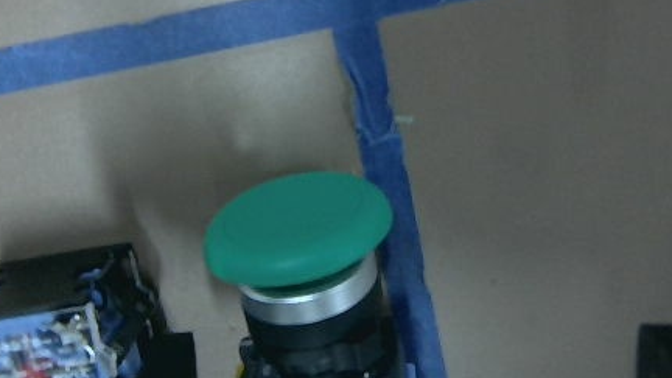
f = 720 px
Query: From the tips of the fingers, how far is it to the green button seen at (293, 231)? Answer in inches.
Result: Approx. 1.6 inches
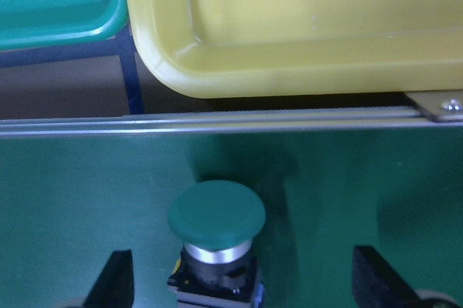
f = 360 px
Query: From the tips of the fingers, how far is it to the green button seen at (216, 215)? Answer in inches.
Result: Approx. 1.1 inches
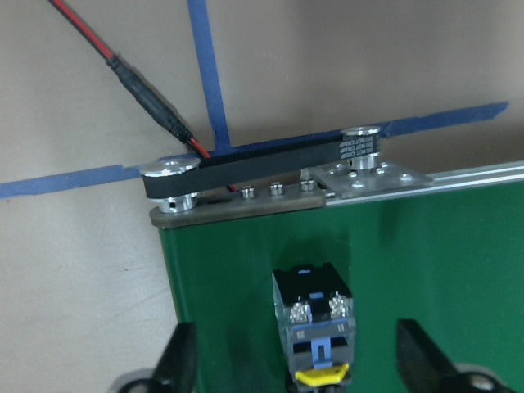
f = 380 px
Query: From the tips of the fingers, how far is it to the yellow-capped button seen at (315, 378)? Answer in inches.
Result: Approx. 0.9 inches
